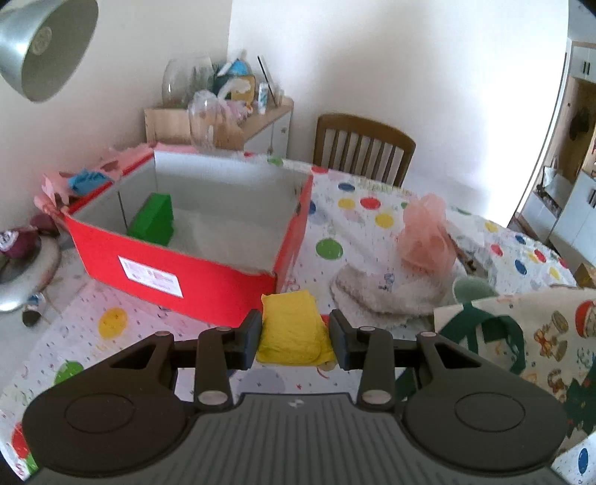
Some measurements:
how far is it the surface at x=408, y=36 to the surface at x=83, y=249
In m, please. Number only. 1.299
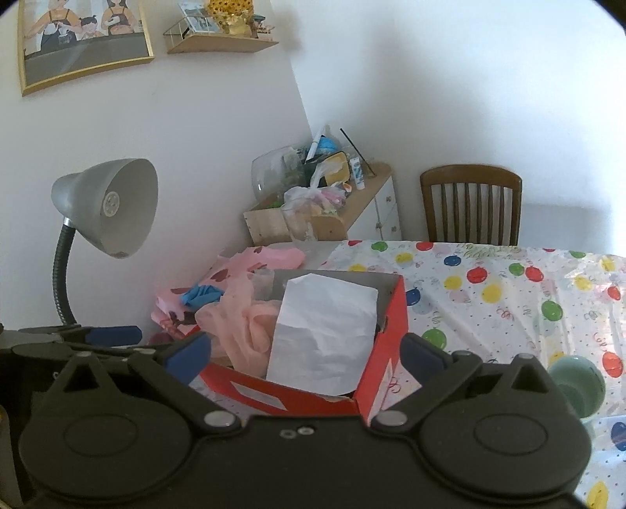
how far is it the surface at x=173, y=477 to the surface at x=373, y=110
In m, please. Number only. 1.313
